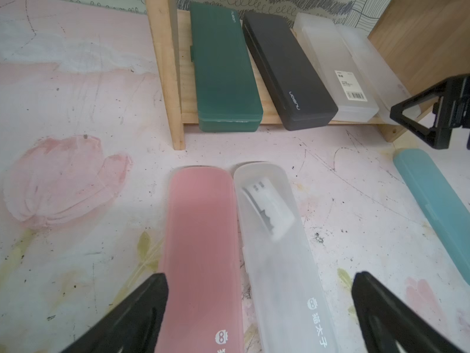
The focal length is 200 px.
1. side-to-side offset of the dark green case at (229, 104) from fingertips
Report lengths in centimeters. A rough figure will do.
That's 3 cm to the left.
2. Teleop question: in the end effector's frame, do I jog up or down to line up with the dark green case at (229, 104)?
You'd move up.
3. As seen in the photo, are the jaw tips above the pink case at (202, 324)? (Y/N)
Y.
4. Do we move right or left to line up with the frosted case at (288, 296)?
Right for the frosted case at (288, 296).
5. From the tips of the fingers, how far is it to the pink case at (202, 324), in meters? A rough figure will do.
About 0.12 m from the pink case at (202, 324).
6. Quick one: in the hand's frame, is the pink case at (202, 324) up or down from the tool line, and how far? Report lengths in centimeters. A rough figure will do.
Shift 11 cm down.
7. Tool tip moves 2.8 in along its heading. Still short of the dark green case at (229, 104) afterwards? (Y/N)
Y
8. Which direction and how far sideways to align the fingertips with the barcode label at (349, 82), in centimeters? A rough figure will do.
It comes to 13 cm to the right.
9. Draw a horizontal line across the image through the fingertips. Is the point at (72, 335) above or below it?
In the image, the point at (72, 335) is below the fingertips.
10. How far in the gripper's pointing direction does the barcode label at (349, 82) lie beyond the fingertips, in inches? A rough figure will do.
Roughly 9 in ahead of the tips.
